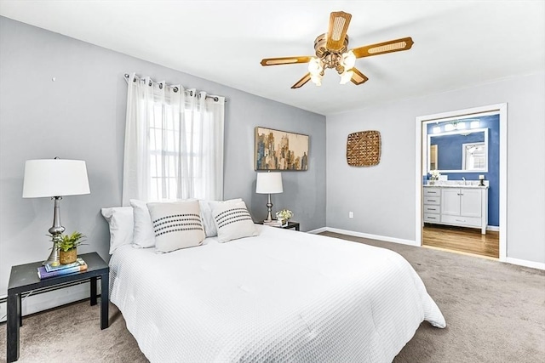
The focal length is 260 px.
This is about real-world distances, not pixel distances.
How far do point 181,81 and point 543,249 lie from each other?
15.8 ft

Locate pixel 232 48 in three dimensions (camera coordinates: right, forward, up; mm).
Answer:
(-397, 2598, 1305)

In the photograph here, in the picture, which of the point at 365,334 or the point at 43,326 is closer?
the point at 365,334

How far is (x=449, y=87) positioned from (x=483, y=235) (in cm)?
319

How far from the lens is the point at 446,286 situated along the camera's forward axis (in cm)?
273

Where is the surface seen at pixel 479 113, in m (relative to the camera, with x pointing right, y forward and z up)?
(2.88, 3.67, 0.95)

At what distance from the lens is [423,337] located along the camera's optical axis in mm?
1887

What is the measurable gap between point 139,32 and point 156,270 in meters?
2.02

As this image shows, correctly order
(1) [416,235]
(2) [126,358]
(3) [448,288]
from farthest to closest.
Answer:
(1) [416,235]
(3) [448,288]
(2) [126,358]

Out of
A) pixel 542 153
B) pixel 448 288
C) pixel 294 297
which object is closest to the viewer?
pixel 294 297

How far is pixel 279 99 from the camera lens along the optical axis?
168 inches

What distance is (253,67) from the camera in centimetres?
303

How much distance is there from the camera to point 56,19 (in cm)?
212

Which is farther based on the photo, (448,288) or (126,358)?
(448,288)

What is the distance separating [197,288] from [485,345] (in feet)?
6.47

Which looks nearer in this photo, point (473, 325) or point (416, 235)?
point (473, 325)

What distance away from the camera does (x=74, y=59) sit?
2391 mm

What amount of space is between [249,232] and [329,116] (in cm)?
352

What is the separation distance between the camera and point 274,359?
1.01 meters

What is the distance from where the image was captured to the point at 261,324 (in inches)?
42.8

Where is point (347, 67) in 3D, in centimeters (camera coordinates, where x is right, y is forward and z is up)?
(61, 215, 93)

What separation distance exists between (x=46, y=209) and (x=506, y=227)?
5.15 metres

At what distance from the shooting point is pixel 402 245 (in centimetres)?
431
